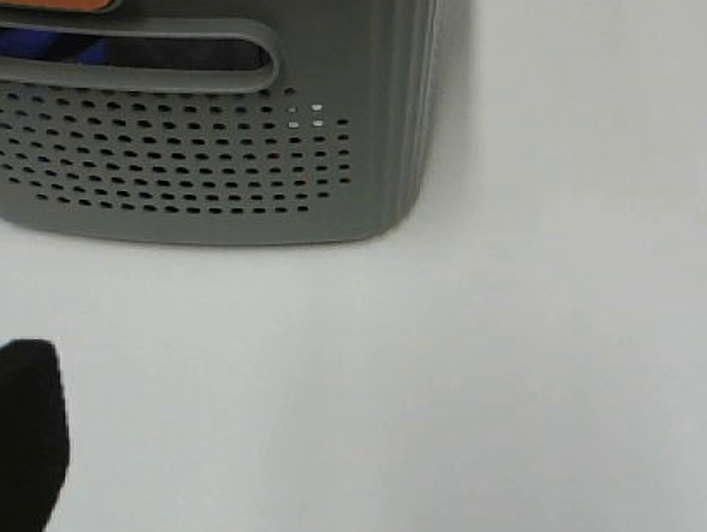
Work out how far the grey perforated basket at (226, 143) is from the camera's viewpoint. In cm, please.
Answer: Looks like 36.1 centimetres.
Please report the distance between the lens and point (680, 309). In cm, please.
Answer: Somewhere near 40.9 centimetres.
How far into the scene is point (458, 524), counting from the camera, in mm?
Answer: It's 356 millimetres away.
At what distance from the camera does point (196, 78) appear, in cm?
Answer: It's roughly 32.7 centimetres from the lens.
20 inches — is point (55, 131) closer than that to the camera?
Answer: Yep.
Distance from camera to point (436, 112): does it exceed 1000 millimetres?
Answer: Nope.
